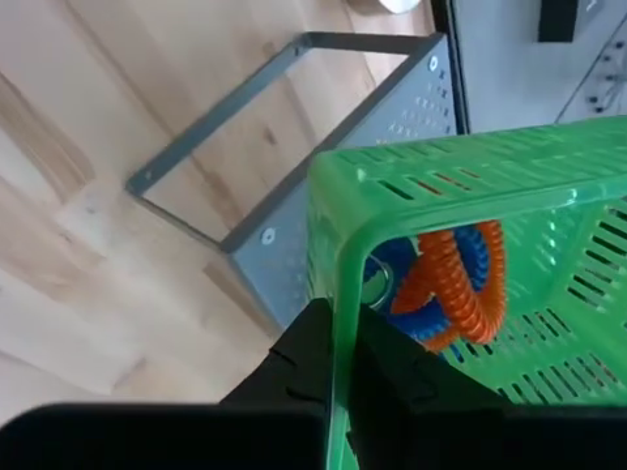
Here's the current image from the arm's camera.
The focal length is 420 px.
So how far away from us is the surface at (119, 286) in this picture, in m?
0.322
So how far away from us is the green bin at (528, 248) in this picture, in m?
0.175
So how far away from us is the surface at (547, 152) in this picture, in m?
0.101
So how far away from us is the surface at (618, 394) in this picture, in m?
0.164
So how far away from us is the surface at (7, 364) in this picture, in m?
0.277
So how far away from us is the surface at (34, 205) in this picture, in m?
0.260
